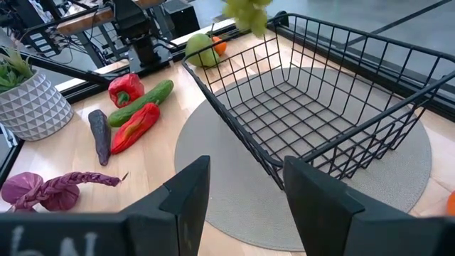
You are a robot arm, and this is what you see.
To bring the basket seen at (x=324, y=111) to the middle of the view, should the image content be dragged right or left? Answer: left
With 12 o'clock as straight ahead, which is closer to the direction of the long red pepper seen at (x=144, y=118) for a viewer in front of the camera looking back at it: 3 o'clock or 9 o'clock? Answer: 3 o'clock
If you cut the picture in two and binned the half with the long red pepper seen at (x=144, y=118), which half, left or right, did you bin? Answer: left
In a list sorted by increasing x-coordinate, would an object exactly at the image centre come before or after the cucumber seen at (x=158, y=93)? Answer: after
